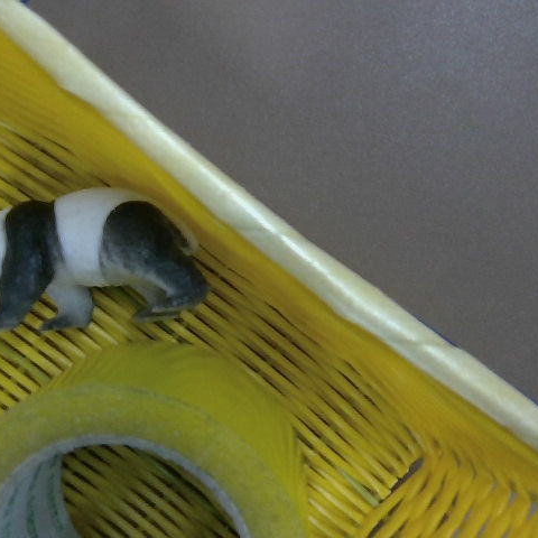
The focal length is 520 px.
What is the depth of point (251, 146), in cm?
18.8
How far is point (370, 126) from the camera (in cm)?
18.6
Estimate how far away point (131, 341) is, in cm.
19.0
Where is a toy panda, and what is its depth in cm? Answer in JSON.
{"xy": [73, 243], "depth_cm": 15.8}
